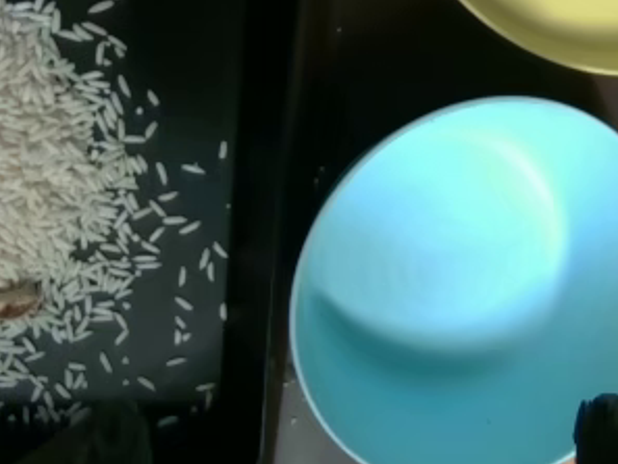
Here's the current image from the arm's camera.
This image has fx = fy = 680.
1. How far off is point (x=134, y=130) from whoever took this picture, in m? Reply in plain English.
The z-distance from the camera to point (x=134, y=130) is 0.208 m.
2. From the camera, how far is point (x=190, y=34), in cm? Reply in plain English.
The z-distance from the camera to point (x=190, y=34) is 20.3 cm.
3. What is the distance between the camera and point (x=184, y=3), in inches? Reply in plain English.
The depth of point (x=184, y=3) is 7.9 in.
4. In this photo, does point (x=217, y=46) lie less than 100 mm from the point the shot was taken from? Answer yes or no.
no
